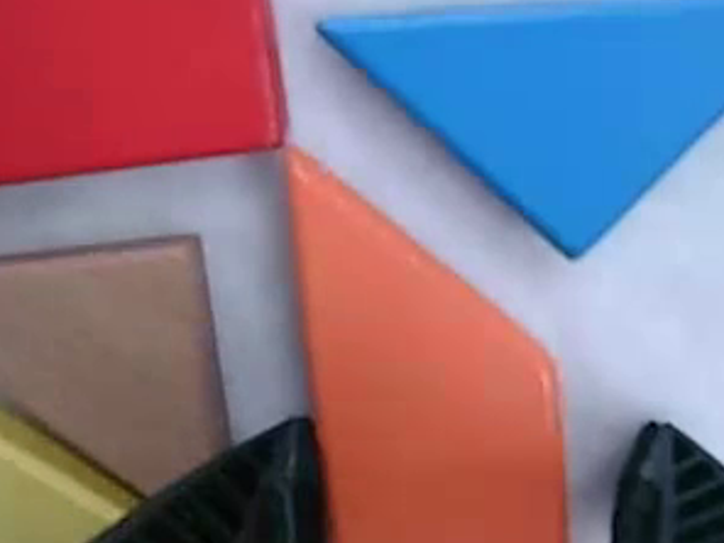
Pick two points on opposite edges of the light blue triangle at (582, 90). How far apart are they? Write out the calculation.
Actual size ≈ 2.4 cm
Edge pixels: (576, 2), (593, 246)
Size in the image = √((593 − 576)² + (246 − 2)²) = 245 px
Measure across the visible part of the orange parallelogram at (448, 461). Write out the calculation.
Actual size ≈ 2.6 cm
Edge pixels: (327, 475), (563, 449)
Size in the image = √((563 − 327)² + (475 − 449)²) = 237 px
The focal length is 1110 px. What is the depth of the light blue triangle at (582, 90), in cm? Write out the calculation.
Depth = focal length × actual size / size in the image = 1110 × 2.4 / 245 = 10.9 cm
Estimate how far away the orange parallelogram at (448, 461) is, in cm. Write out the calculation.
Depth = focal length × actual size / size in the image = 1110 × 2.6 / 237 = 12.2 cm
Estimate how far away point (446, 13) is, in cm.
10.6
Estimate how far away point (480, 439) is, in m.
0.119
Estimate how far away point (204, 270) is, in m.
0.117
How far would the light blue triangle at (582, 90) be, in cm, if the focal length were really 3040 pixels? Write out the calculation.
Depth = focal length × actual size / size in the image = 3040 × 2.4 / 245 = 29.8 cm
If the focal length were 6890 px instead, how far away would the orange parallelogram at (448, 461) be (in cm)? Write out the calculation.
Depth = focal length × actual size / size in the image = 6890 × 2.6 / 237 = 75.6 cm
